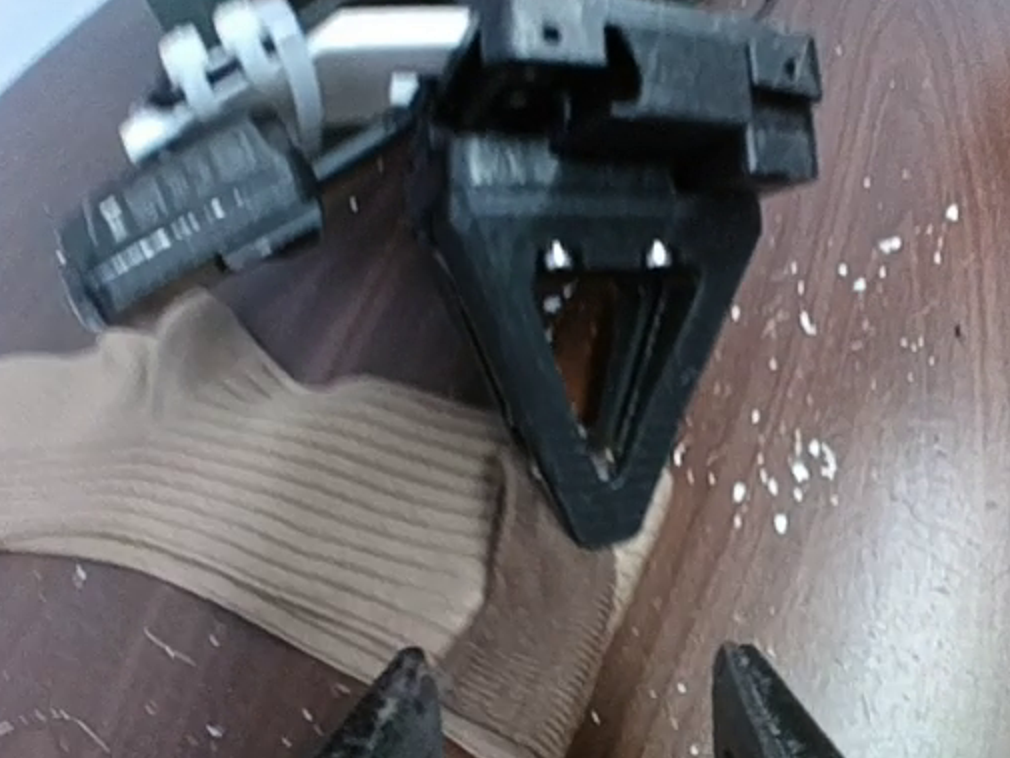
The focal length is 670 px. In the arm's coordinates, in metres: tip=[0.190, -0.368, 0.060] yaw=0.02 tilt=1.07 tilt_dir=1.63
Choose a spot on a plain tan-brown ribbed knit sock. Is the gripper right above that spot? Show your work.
Plain tan-brown ribbed knit sock: pixel (361, 515)
Going straight down, the gripper lands at: (597, 704)
Offset right in the image ~ -0.059 m
Offset up in the image ~ 0.045 m
Image right, in the arm's axes = (cos(yaw), sin(yaw)) = (cos(0.02), sin(0.02)) = (1.000, 0.020)
Image up, in the arm's axes = (-sin(yaw), cos(yaw)) = (-0.020, 1.000)
Move = offset right * image right + offset up * image up = -0.059 * (1.000, 0.020) + 0.045 * (-0.020, 1.000) = (-0.060, 0.044) m
Target = tip + move = (0.190, -0.368) + (-0.060, 0.044) = (0.130, -0.324) m
Distance to move = sqrt((-0.060)**2 + 0.044**2) = 0.074 m
Lined up (within 0.02 m)? 0.074 >= 0.02, so no
